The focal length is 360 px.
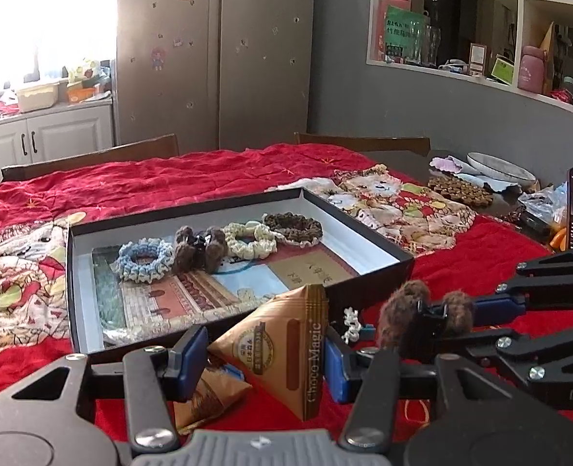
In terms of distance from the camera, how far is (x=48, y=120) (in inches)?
57.24

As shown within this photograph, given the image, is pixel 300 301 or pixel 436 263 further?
pixel 436 263

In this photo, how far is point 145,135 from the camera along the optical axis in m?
1.420

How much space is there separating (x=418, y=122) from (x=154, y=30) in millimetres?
1107

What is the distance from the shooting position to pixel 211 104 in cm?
150.6

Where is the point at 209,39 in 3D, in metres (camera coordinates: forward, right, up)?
(1.368, -0.317, 0.832)

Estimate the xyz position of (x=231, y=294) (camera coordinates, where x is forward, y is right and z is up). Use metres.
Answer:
(0.335, -0.052, -0.058)

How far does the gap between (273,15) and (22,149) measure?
1391 mm

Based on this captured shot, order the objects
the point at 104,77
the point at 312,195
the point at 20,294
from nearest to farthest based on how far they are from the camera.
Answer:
the point at 20,294 < the point at 312,195 < the point at 104,77

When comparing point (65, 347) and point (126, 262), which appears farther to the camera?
point (126, 262)

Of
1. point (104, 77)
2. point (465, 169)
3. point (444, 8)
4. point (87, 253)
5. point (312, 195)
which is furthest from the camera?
point (104, 77)

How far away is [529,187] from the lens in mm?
779

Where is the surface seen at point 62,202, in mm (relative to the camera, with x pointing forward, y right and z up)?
(501, -359, 53)

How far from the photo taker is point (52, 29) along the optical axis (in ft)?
5.144

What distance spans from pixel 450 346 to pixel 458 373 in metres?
0.088

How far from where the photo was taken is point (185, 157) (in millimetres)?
721

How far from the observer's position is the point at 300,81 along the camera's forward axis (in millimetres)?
1659

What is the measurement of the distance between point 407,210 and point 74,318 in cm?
49.5

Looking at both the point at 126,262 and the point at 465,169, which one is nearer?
the point at 126,262

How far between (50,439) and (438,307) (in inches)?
7.08

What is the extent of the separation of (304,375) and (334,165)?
0.653 meters

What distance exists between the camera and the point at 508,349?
0.459 ft

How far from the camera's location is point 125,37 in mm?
1195
